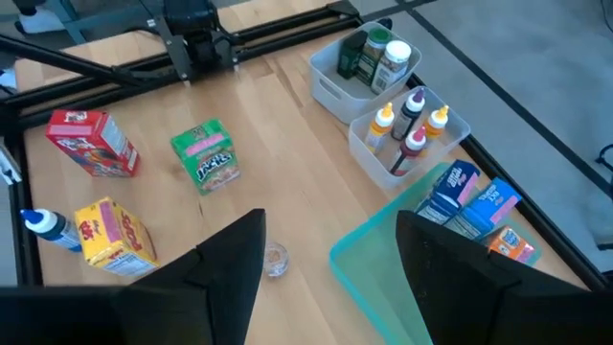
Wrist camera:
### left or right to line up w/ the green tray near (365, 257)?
right

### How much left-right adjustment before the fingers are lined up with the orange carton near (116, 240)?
22.5 cm left

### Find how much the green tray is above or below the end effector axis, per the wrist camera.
23.8 cm down

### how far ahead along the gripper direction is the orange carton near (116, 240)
~20.5 cm

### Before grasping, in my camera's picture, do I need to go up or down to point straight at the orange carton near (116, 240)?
down

